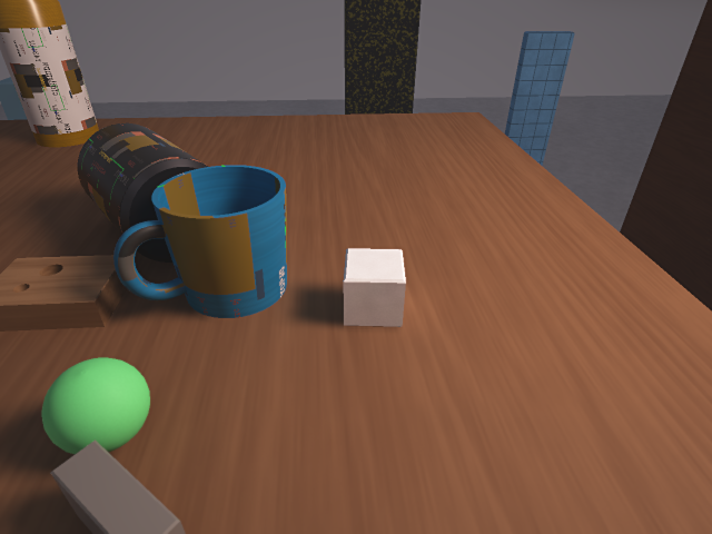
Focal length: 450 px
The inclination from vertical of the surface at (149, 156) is 82 deg.
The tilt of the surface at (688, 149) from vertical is 0 deg.
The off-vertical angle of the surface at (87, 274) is 90 deg.
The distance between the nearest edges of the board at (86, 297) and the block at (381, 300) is 14.0 centimetres.
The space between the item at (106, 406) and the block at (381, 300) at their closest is 10.6 centimetres.
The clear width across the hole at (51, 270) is 1.3 centimetres.
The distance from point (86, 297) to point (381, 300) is 16.7 centimetres.
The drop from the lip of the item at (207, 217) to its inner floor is 6.3 centimetres.
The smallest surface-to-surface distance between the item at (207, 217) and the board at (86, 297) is 2.2 centimetres.
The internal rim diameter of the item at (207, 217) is 6.8 centimetres.
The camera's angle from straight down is 56 deg.
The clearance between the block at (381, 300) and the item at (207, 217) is 3.7 centimetres.
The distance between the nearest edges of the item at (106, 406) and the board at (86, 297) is 6.2 centimetres.
